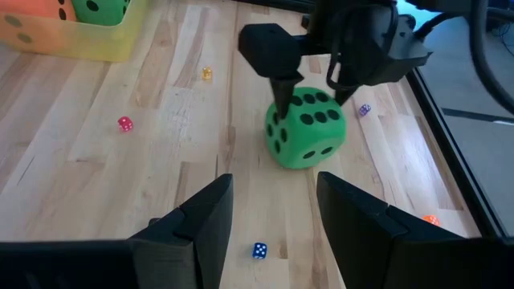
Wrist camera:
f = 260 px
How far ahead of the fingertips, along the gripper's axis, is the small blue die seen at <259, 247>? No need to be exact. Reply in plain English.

Only counting the approach direction, the small blue die seen at <259, 247> is forward of the fingertip plane by 0.12 m.

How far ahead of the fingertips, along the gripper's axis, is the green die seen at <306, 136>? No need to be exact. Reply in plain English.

Only counting the approach direction, the green die seen at <306, 136> is forward of the fingertip plane by 0.18 m.

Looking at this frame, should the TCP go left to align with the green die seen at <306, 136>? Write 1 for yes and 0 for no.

0

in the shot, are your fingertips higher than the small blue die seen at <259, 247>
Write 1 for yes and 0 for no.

1.

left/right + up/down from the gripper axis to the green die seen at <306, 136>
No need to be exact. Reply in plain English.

To center the green die seen at <306, 136> on the tool axis, the gripper moves 0.05 m to the right and 0.04 m down.

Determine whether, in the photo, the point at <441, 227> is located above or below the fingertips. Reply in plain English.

The point at <441, 227> appears below the fingertips in the photo.

